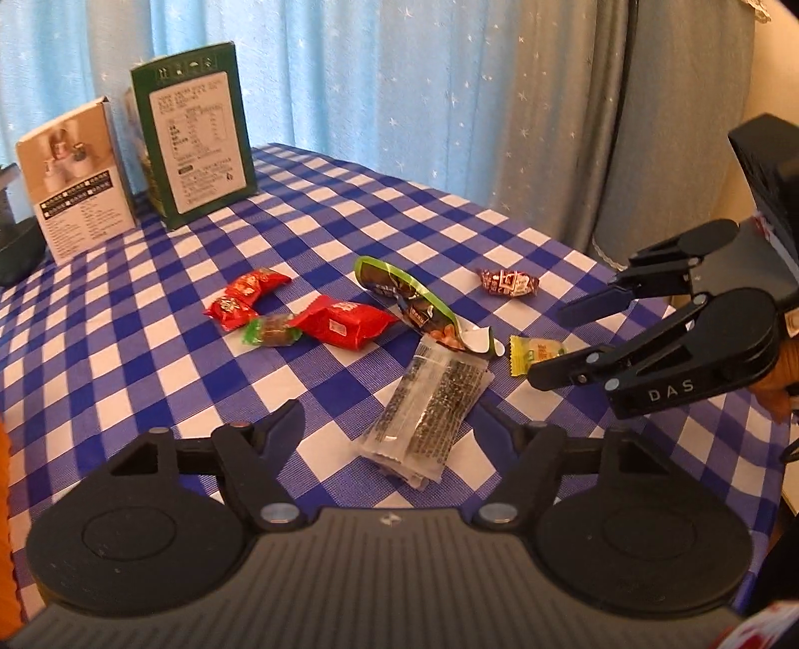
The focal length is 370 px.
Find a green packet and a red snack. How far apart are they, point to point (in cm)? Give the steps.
Green packet: at (384, 280), depth: about 25.0 cm
Red snack: at (345, 325), depth: about 22.5 cm
Offset across the image: about 3.8 cm
Depth offset = 25.0 - 22.5 = 2.5 cm
Distance = sqrt(offset across the image^2 + depth offset^2) = sqrt(3.8^2 + 2.5^2) = 4.5 cm
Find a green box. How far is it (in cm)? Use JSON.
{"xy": [193, 143], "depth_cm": 34.3}
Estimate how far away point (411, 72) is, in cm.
69.2
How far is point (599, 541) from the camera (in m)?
0.046
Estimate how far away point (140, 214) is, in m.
0.421
